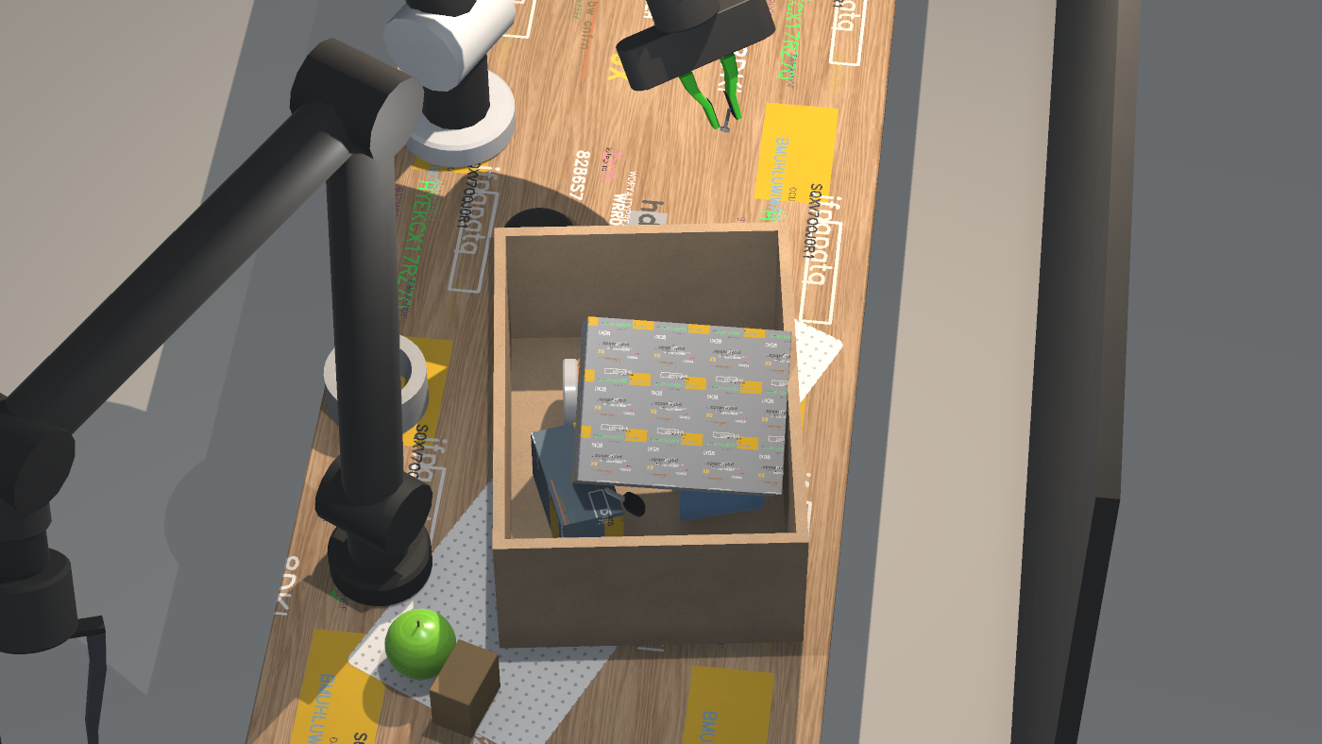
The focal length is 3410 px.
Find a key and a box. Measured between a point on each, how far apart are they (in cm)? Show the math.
Key: at (630, 501), depth ≈ 338.4 cm
Box: at (465, 688), depth ≈ 326.1 cm
Difference across the image ≈ 23.5 cm
Depth difference = 338.4 - 326.1 = 12.3 cm
Total distance = √(difference across the image² + depth difference²) = √(23.5² + 12.3²) = 26.5 cm
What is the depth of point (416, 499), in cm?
331.4
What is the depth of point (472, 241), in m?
3.685
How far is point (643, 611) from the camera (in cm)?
331.6
